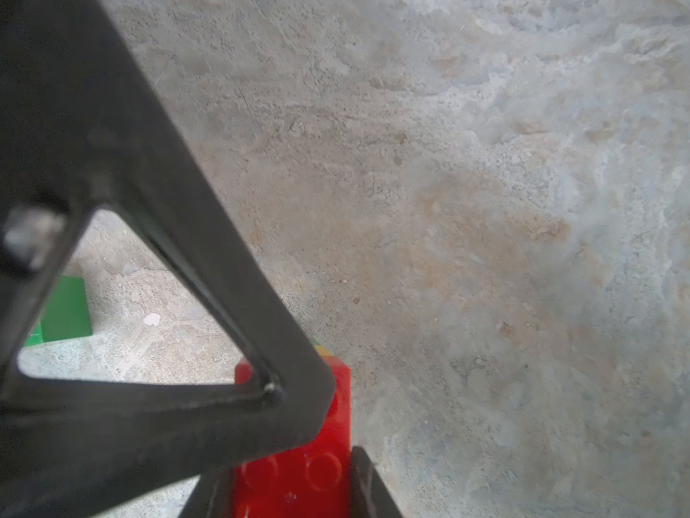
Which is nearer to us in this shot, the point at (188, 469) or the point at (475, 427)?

point at (188, 469)

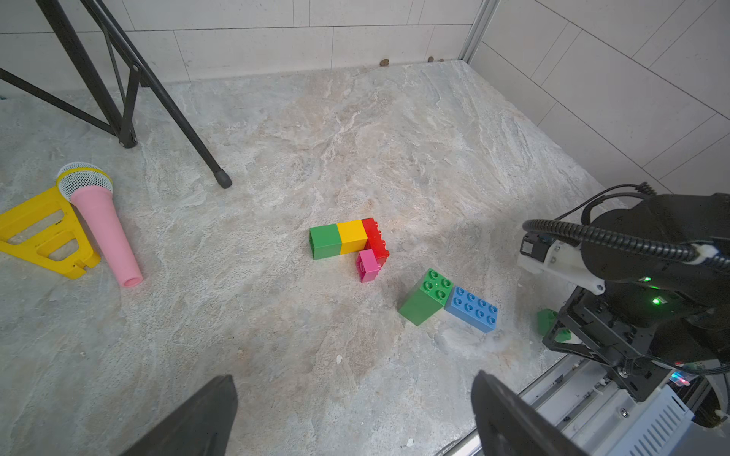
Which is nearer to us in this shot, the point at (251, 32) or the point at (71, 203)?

point at (71, 203)

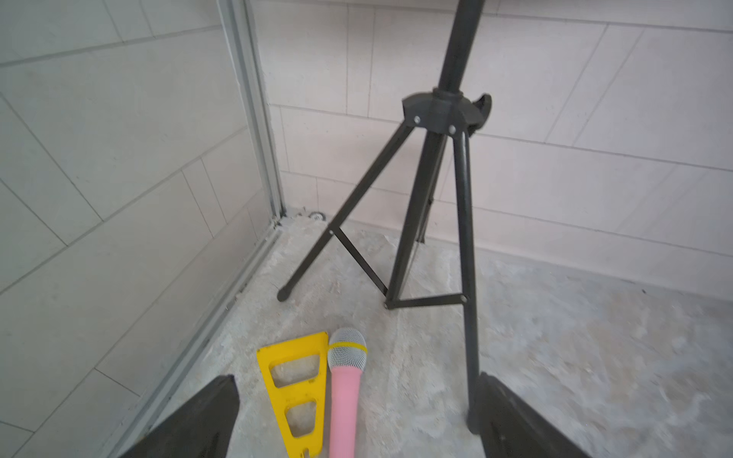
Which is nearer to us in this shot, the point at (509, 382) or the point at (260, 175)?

point at (509, 382)

